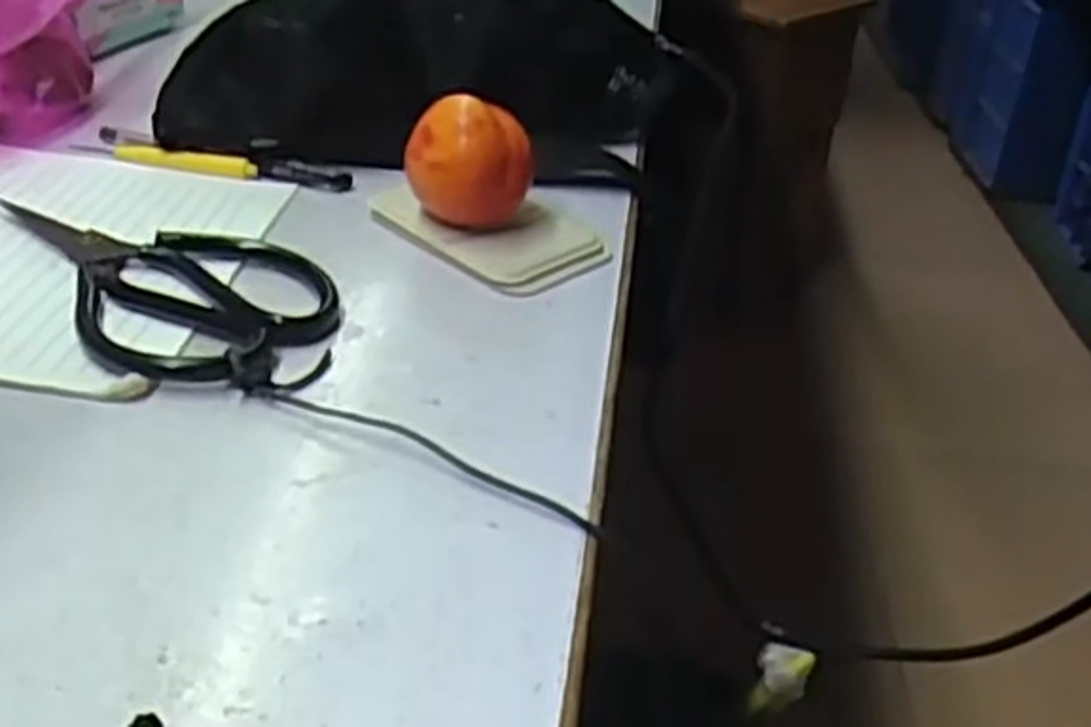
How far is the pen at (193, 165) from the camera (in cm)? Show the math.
Opposite edges: (70, 146), (353, 181)
Actual size across the view ≈ 14.7 cm
Size in the image = √((353 − 70)² + (181 − 146)²) = 285 px
Focal length ≈ 1130 px
Distance from the camera = focal length × actual size ÷ size in the image = 1130 × 14.7 ÷ 285 = 58.3 cm
